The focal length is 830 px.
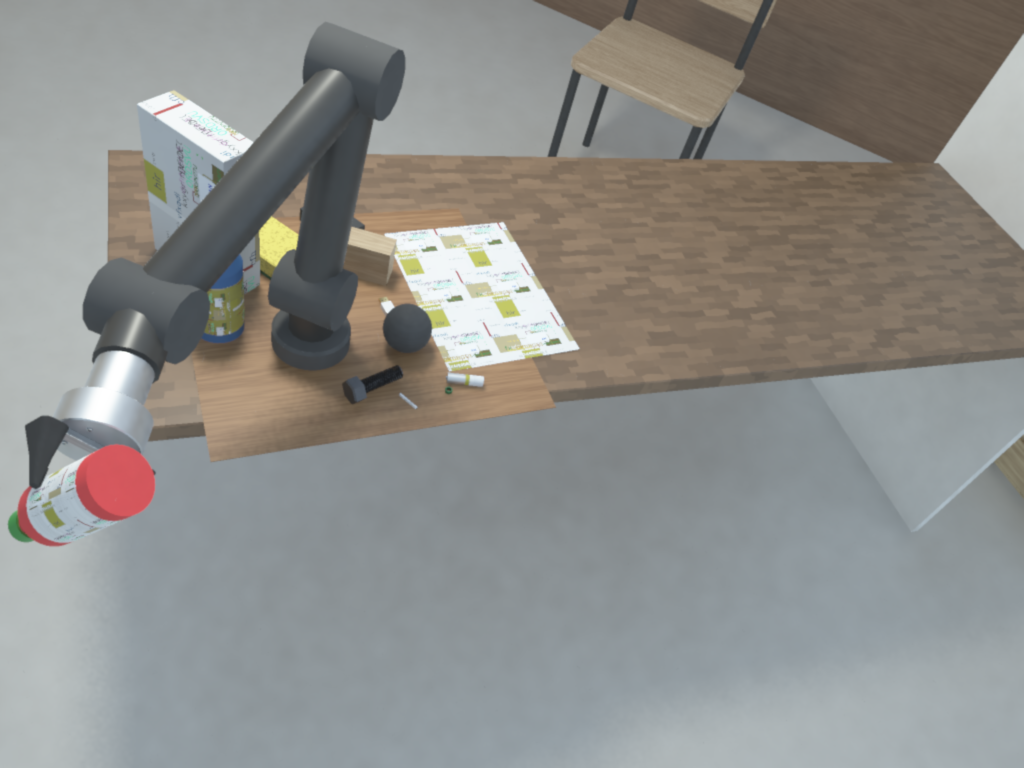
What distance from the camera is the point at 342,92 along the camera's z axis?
87.5 cm

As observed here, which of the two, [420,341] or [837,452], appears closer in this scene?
[420,341]

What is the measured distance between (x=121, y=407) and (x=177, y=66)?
2.376 meters

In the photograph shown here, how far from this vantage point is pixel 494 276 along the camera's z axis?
51.46 inches

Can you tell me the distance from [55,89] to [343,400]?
2025 mm

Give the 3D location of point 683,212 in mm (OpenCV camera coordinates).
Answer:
(319, -319, 1545)

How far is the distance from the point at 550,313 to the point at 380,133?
1.664 meters

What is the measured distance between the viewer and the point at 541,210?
1.452 m

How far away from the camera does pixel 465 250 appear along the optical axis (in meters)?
1.333

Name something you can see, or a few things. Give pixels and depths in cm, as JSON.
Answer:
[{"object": "bolt", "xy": [369, 383], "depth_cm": 108.0}, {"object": "bottle", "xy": [84, 497], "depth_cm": 63.1}]

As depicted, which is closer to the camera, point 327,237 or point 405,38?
point 327,237

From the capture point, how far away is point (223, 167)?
98.5 cm

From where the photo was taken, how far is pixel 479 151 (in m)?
2.761

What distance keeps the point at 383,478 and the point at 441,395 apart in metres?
0.762

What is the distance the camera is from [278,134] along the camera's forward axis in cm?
85.0

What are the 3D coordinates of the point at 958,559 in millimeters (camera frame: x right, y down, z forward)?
(1100, 432, 2046)

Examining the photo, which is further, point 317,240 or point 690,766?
point 690,766

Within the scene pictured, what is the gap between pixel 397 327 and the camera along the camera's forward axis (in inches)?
43.75
